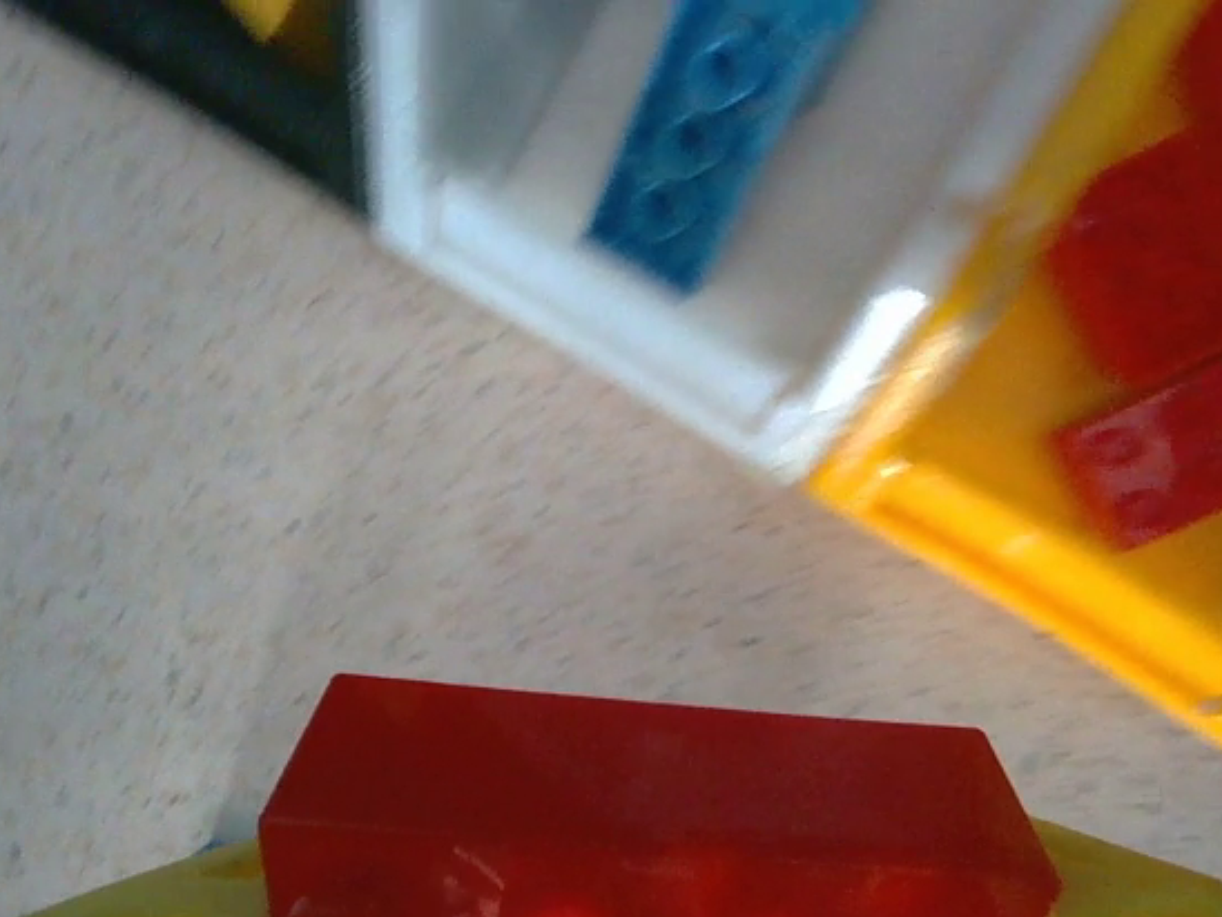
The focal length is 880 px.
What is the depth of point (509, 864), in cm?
6.7
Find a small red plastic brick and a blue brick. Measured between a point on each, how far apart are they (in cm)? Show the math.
Small red plastic brick: pixel (520, 880), depth ≈ 6.8 cm
Blue brick: pixel (736, 68), depth ≈ 18.8 cm
Gap in the image plane ≈ 13.3 cm
Depth gap = 18.8 - 6.8 = 12.0 cm
Distance = √(gap in the image plane² + depth gap²) = √(13.3² + 12.0²) = 17.9 cm
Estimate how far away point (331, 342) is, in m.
0.25
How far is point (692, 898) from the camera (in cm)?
6.9
